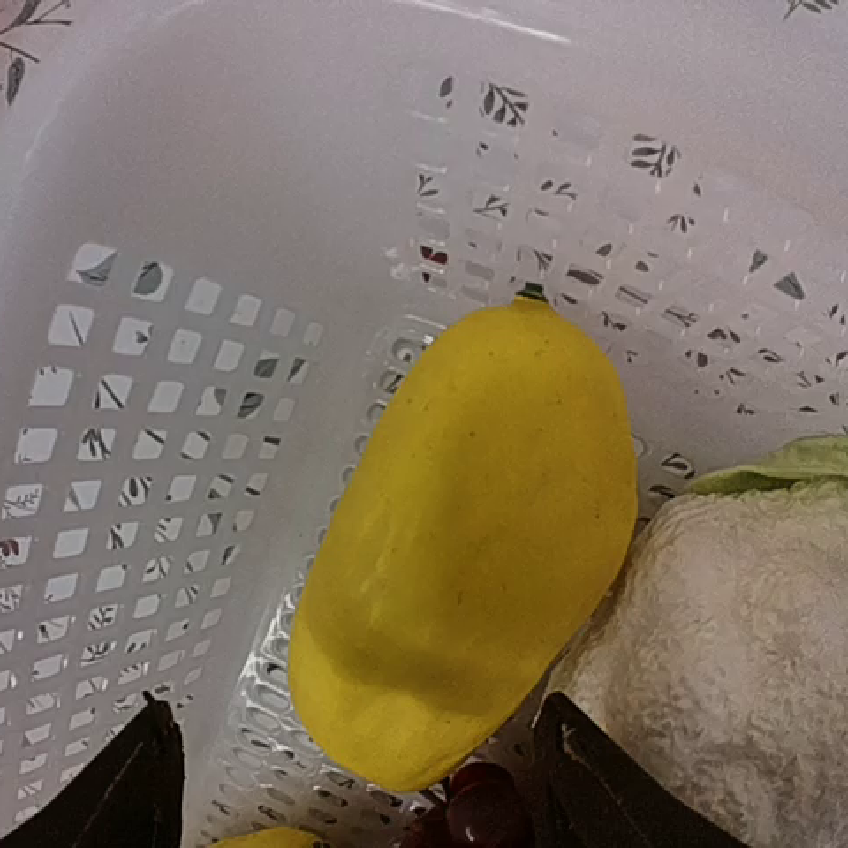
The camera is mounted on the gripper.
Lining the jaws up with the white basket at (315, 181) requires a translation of 7 mm left and 83 mm up.
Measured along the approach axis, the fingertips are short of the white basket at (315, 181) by 46 mm.
